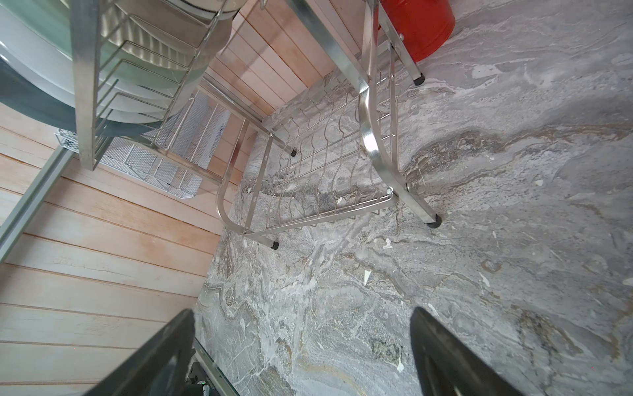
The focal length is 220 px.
> Who is nearer to the camera, the red utensil cup at pixel (421, 27) or the spot at (443, 375)?
the spot at (443, 375)
> Looking at this photo, would you say the spot at (381, 270) is nearer to the camera than the spot at (229, 198)? Write 1 for yes and 0 for no.
1
> what's the real distance the red utensil cup at pixel (421, 27) to the spot at (381, 270)
In millimeters, please. A rough figure will do.
344 mm
> Check the photo: how much farther is the spot at (270, 290) than the spot at (54, 71) (millimeters)? A rough figure will do.
251 mm
> What's the camera depth reading for the spot at (199, 267) (millimeters)? A rough figure will do.
753 mm
> What depth does the camera see the spot at (383, 381) at (millimeters)? A rough figure will do.
234 mm
